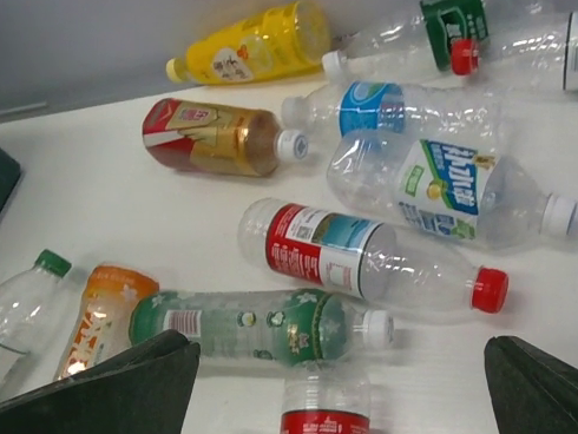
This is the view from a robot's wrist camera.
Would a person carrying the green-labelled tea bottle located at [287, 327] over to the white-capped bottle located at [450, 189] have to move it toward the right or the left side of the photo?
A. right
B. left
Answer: A
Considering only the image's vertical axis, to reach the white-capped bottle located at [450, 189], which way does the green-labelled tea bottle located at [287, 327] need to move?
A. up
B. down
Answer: A
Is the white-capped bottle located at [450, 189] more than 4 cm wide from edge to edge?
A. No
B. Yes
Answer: B
